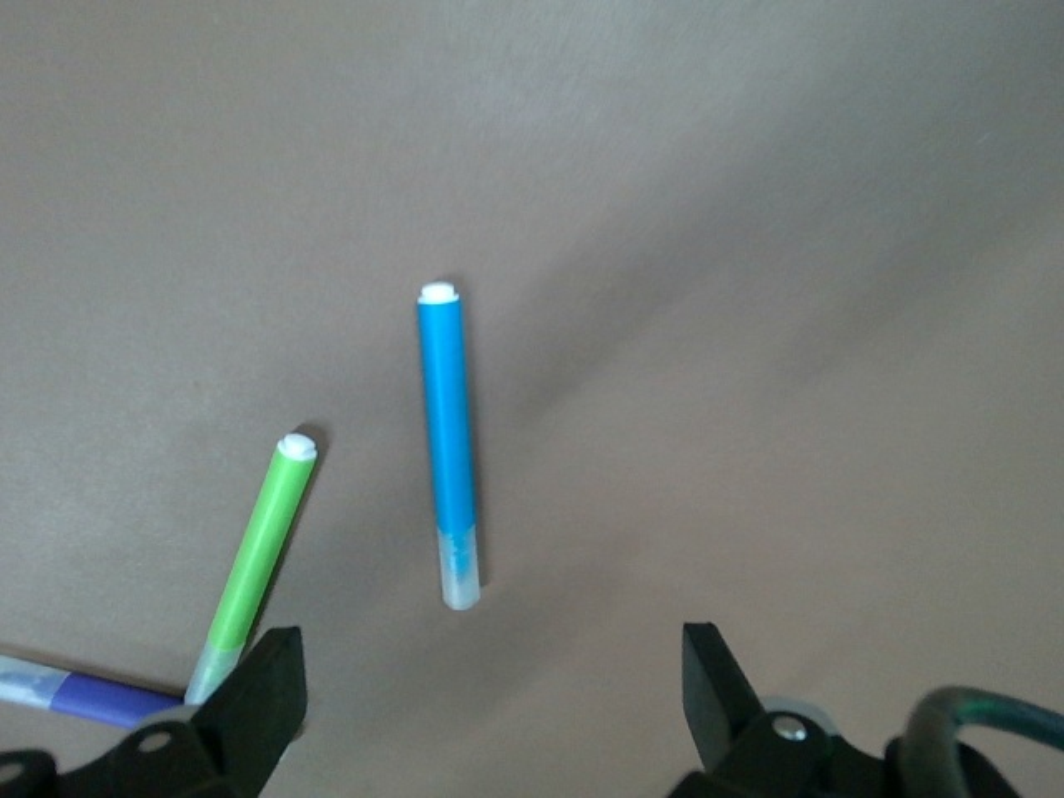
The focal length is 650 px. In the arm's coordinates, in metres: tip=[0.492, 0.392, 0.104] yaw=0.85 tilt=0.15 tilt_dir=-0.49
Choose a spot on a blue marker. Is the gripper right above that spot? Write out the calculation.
Blue marker: pixel (438, 306)
Spot straight below the gripper: (497, 481)
Offset right in the image ≈ -0.019 m
Offset up in the image ≈ 0.074 m
Image right, in the arm's axes = (cos(yaw), sin(yaw)) = (cos(0.85), sin(0.85)) = (0.660, 0.751)
Image up, in the arm's axes = (-sin(yaw), cos(yaw)) = (-0.751, 0.660)
Move = offset right × image right + offset up × image up = -0.019 × (0.660, 0.751) + 0.074 × (-0.751, 0.660) = (-0.068, 0.035) m
Target = tip + move = (0.492, 0.392) + (-0.068, 0.035) = (0.424, 0.427) m
Length of the move = √((-0.068)² + 0.035²) = 0.076 m
Lined up (within 0.02 m)? 0.076 ≥ 0.02, so no
